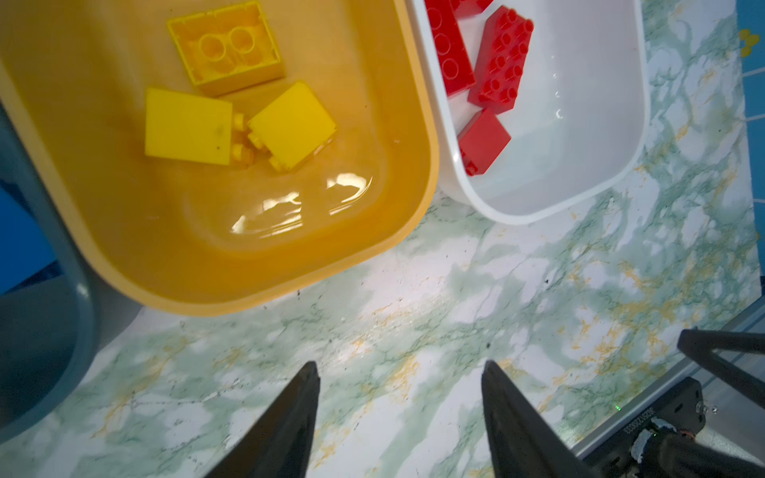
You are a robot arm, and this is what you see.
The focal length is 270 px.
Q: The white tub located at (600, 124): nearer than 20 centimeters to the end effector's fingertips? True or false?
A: false
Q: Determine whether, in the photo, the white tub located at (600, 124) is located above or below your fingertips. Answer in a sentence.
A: In the photo, the white tub located at (600, 124) is above the fingertips.
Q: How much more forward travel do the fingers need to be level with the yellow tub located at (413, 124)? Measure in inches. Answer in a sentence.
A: The along-axis distance from the fingertips to the yellow tub located at (413, 124) works out to 3.9 inches.
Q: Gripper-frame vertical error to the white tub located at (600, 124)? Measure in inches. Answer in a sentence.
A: In gripper coordinates, the vertical correction needed to align with the white tub located at (600, 124) is 2.2 inches up.
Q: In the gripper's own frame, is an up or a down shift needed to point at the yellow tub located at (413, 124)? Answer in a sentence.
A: To aim directly at the yellow tub located at (413, 124), the end effector must shift, in its own frame, up.
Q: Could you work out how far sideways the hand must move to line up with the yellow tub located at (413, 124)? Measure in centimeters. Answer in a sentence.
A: In the left-right direction, the yellow tub located at (413, 124) is displaced from the claw by 1.1 centimeters to the right.
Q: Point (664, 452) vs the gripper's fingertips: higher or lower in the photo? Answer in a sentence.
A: In the photo, point (664, 452) appears lower than the gripper's fingertips.
